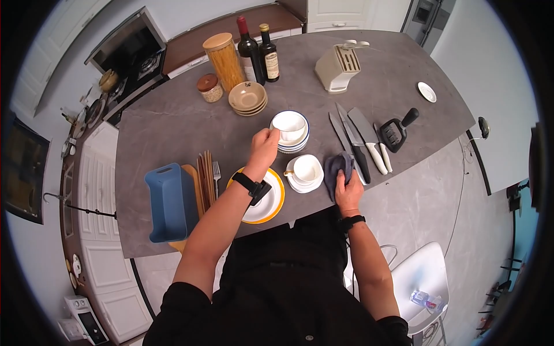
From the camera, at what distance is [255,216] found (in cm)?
49.1

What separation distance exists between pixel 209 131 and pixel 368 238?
0.648 meters

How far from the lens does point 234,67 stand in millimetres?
546

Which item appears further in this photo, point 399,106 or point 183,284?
point 399,106

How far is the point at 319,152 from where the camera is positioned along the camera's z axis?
57.5 cm

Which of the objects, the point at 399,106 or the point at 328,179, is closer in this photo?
the point at 328,179

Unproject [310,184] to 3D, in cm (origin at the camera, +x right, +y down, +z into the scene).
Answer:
(10.6, 5.1, 49.8)

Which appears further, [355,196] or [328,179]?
[328,179]

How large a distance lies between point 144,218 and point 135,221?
62 millimetres

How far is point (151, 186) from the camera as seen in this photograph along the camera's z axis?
0.505 m

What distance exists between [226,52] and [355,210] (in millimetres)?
635

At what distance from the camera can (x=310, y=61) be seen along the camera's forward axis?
720 mm

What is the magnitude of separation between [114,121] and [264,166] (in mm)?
1654

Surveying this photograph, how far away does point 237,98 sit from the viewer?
0.578m

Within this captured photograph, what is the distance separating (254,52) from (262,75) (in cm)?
12.2

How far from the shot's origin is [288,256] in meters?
0.398

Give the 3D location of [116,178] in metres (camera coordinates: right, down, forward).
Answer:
(-0.806, 0.060, 0.641)

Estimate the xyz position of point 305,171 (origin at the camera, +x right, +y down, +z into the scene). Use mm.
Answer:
(88, 13, 485)

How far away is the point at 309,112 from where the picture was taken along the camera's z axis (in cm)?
62.7

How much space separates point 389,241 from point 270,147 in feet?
4.722

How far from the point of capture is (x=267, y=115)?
2.080 feet

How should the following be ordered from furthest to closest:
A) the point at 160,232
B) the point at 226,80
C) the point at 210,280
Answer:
the point at 226,80, the point at 160,232, the point at 210,280

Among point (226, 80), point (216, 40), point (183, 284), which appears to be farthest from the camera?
point (226, 80)
